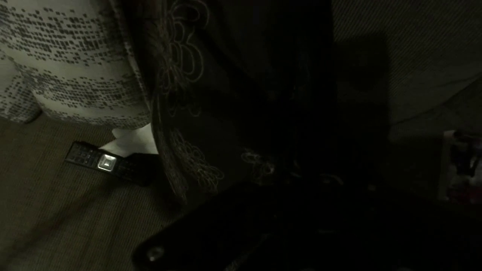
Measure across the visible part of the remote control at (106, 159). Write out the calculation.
True span ≈ 19.0 cm
Endpoints: (70, 148), (153, 175)
Span in pixels = √((153 − 70)² + (175 − 148)²) = 87 px
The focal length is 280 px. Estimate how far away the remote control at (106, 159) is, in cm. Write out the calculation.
Depth = focal length × true span ÷ span in pixels = 280 × 19.0 ÷ 87 = 61.1 cm
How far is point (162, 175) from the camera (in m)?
0.629
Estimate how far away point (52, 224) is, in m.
0.595
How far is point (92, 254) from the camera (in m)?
0.587
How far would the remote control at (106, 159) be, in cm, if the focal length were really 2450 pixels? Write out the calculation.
Depth = focal length × true span ÷ span in pixels = 2450 × 19.0 ÷ 87 = 535.1 cm
